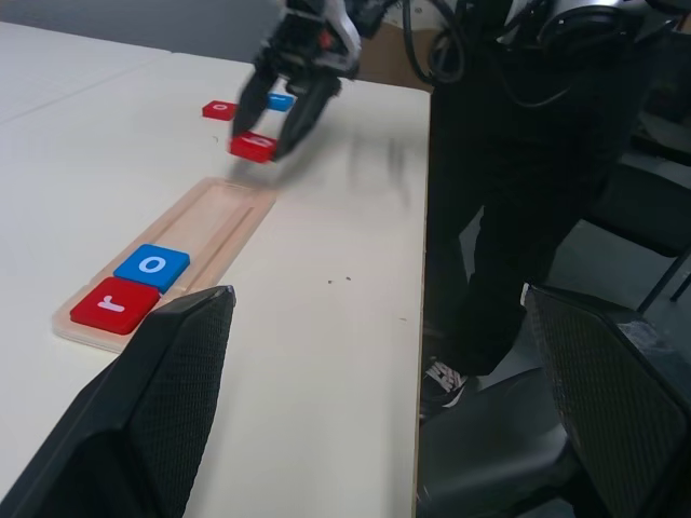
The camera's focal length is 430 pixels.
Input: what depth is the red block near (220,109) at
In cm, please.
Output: 43.6 cm
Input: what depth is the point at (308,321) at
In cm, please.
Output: 22.8 cm
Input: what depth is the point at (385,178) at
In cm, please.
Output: 37.2 cm
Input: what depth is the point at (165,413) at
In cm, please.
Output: 6.6 cm
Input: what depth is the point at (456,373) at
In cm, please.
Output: 98.3 cm
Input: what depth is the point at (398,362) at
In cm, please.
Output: 21.4 cm
